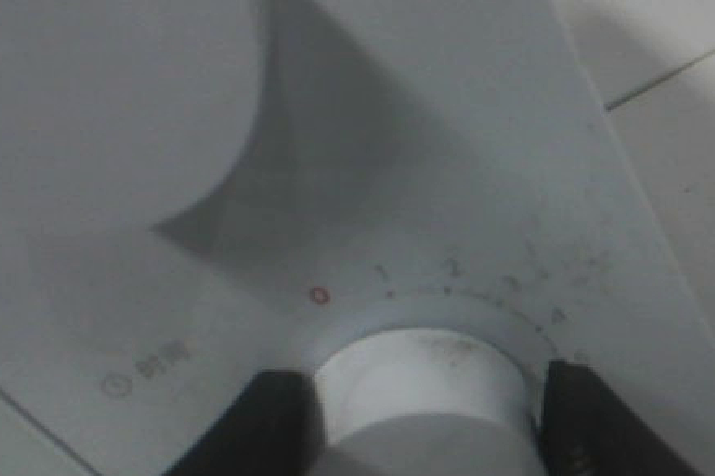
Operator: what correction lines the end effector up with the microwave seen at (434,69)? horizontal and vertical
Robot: Translate 0.2 centimetres right and 5.3 centimetres up.
